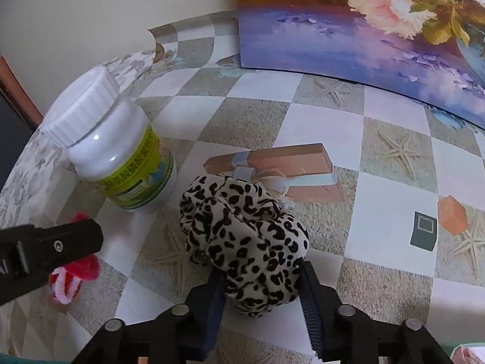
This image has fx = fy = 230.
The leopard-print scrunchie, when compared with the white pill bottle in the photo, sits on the right.
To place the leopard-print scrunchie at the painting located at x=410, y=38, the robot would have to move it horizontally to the right in the image.
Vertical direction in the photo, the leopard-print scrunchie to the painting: up.
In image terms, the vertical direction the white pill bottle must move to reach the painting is up.
